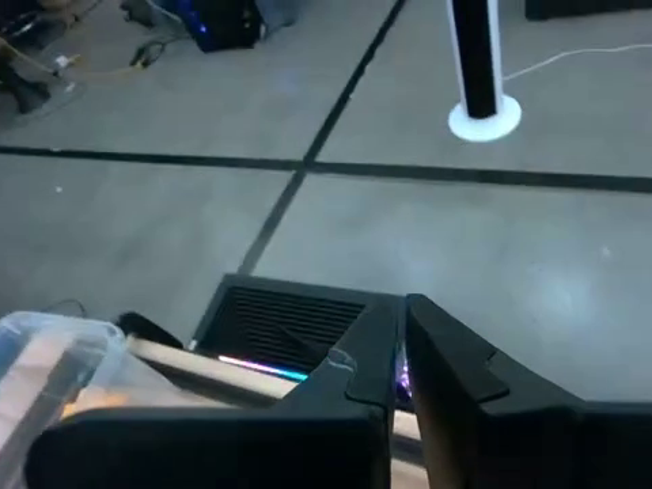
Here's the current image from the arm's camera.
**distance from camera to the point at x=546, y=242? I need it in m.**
1.386 m

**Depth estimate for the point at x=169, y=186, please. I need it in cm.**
234.6 cm

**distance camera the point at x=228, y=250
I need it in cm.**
190.0 cm

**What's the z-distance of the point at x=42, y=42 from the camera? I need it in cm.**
430.2 cm

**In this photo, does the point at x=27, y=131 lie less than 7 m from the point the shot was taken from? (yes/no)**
yes

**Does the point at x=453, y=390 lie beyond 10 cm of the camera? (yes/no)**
no

